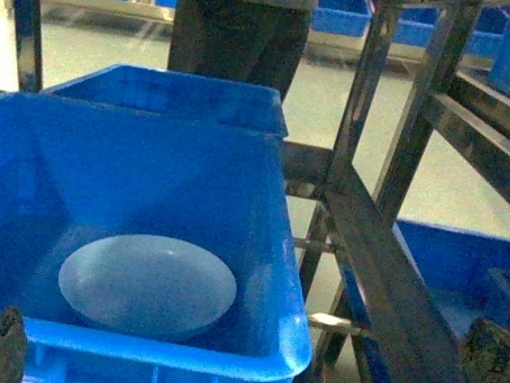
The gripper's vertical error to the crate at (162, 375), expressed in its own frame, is 11.1cm down.
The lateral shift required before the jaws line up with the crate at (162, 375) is 2.4cm to the left.
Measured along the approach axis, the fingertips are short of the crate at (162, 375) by 8.9cm.
